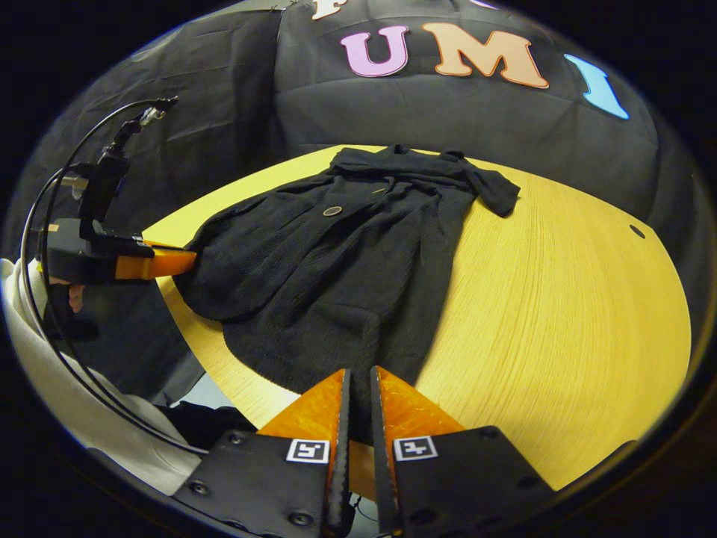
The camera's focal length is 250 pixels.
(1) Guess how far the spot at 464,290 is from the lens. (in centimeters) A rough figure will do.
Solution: about 21 cm
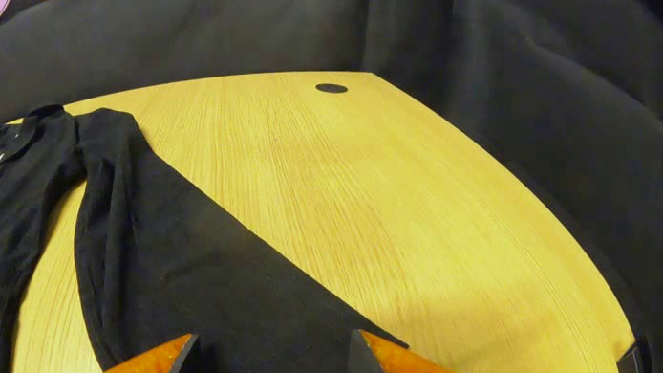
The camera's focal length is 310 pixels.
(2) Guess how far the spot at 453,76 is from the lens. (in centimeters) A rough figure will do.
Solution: about 81 cm
